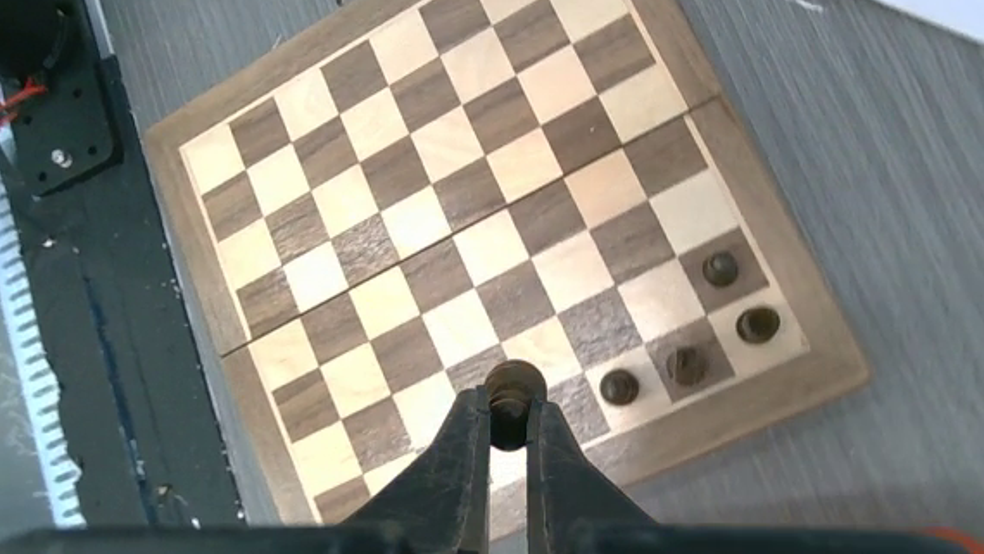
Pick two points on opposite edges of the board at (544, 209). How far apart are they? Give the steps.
Real span ≈ 28.4 cm
Edge pixels: (220, 353), (737, 124)
Span in pixels = √((737 - 220)² + (353 - 124)²) = 565 px
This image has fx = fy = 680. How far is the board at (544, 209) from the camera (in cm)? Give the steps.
Distance = focal length × real span / span in pixels = 680 × 28.4 / 565 = 34.2 cm
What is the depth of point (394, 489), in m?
0.092
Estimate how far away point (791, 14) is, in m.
0.326
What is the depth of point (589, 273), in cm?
31.5
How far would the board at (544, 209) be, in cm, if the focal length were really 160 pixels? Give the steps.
Distance = focal length × real span / span in pixels = 160 × 28.4 / 565 = 8.0 cm
